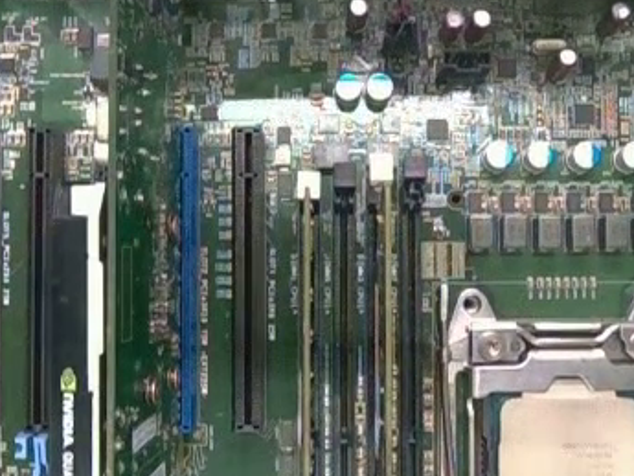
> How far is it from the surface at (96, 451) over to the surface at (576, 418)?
Approximately 13.7 centimetres.
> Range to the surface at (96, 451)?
The camera is 15.2 centimetres from the surface at (96, 451).
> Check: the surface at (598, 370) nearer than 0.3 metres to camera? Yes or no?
Yes
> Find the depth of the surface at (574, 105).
Approximately 22.4 centimetres.
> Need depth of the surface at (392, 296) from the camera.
The depth is 22.1 centimetres.
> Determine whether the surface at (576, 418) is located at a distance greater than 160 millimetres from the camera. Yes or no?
Yes
